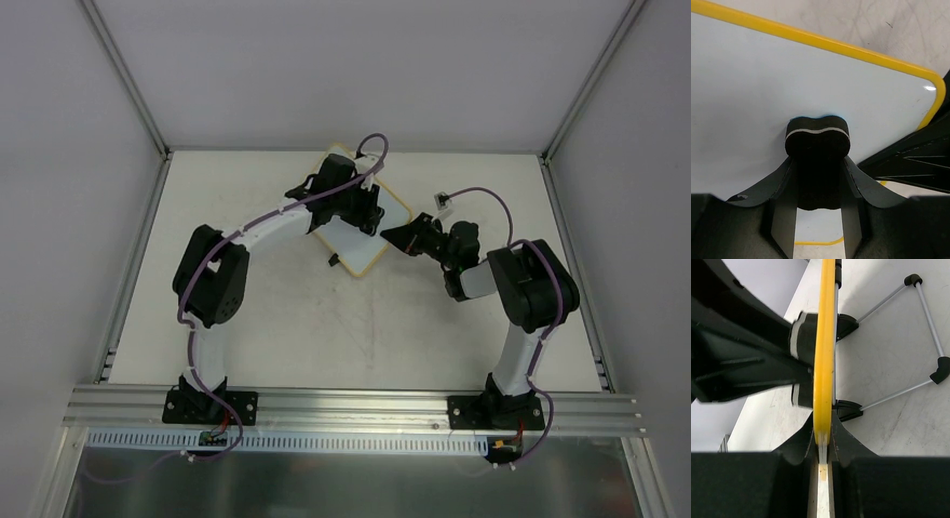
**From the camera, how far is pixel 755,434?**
The distance from the camera to pixel 755,434 comes out to 21.4 inches.

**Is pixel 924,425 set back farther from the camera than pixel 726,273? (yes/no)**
Yes.

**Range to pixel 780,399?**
From the lens, pixel 780,399 is about 19.4 inches away.

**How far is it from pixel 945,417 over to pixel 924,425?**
Taking depth into account, pixel 945,417 and pixel 924,425 are 0.8 inches apart.

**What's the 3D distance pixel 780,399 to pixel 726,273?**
The distance from pixel 780,399 to pixel 726,273 is 14.1 inches.

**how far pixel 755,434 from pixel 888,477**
Between pixel 755,434 and pixel 888,477, the distance is 21.8 inches.

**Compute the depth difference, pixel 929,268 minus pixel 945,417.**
Relative to the camera, pixel 929,268 is deeper than pixel 945,417 by 2.9 inches.

